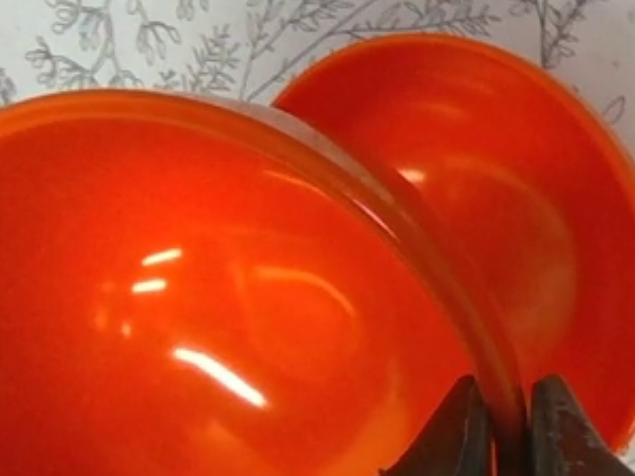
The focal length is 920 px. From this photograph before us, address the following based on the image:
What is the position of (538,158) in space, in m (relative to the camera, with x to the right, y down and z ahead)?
(0.049, -0.018, 0.198)

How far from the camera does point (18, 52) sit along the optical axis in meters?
0.36

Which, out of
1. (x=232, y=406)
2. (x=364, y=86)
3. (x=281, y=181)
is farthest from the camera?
(x=364, y=86)

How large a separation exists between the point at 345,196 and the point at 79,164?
0.168 feet

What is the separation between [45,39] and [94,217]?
0.664ft

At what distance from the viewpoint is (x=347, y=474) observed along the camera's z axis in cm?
17.5

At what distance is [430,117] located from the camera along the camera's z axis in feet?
0.67

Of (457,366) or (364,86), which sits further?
(364,86)

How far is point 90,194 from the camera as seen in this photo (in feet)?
0.53

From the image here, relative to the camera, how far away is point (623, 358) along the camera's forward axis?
189 mm

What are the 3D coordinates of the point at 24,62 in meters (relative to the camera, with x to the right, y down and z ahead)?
(-0.100, -0.062, 0.357)

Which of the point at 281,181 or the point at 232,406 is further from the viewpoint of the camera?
the point at 232,406

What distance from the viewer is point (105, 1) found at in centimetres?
32.8

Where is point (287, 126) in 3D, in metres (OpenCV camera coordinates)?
(-0.003, -0.015, 0.130)

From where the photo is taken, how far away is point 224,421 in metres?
0.18

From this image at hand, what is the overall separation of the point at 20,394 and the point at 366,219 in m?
0.09

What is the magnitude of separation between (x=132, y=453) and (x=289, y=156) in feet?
0.28

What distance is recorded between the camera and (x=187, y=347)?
7.11 inches

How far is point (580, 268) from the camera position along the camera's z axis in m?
0.20

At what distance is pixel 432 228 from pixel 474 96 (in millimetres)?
78

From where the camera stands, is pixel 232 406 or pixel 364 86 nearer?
pixel 232 406

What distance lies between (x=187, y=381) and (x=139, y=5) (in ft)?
0.57

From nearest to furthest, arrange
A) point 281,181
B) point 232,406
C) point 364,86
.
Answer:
1. point 281,181
2. point 232,406
3. point 364,86
